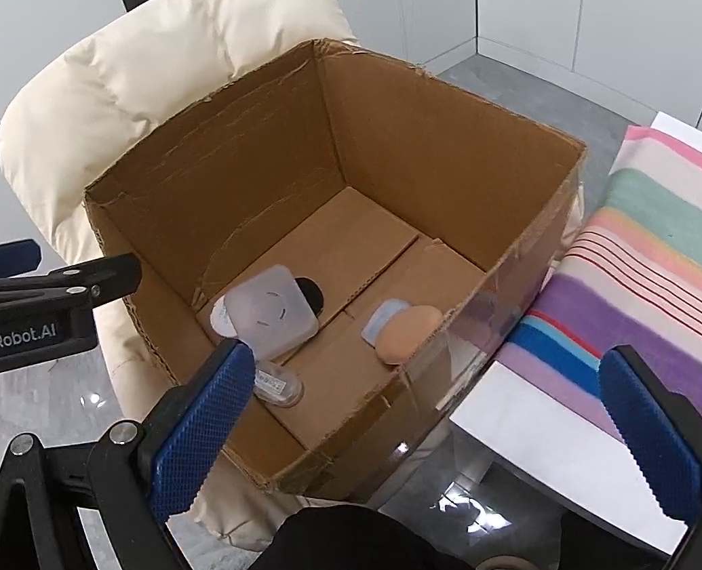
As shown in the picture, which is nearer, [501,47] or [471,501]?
[471,501]

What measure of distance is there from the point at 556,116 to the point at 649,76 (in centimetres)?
34.3

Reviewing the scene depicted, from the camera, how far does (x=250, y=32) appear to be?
1.568 feet

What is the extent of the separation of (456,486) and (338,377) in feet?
1.563

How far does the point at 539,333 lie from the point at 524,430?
0.091 meters

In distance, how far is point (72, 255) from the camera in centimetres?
42.1

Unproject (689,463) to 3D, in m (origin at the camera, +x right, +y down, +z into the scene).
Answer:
(0.063, 0.039, 0.057)

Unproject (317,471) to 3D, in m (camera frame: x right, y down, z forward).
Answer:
(-0.019, 0.091, 0.189)

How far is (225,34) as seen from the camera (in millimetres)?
476

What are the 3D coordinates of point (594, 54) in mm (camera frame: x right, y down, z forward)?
(755, -721, 1011)

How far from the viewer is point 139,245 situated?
1.258ft

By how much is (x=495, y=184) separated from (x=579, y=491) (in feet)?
0.890

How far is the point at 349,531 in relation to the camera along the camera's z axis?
27.4cm

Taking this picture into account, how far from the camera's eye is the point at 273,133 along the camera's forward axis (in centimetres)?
42.5

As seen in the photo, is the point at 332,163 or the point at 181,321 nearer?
the point at 181,321

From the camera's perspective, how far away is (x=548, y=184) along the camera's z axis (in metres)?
0.280

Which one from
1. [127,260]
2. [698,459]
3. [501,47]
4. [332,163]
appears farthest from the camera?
[501,47]

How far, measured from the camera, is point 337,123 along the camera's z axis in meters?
0.454

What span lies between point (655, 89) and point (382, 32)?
88.0cm

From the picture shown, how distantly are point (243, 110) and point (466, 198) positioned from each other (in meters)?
0.237

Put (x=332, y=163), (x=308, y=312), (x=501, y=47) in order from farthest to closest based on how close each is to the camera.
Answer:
1. (x=501, y=47)
2. (x=332, y=163)
3. (x=308, y=312)

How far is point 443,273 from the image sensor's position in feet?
1.480

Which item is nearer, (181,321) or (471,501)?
(181,321)
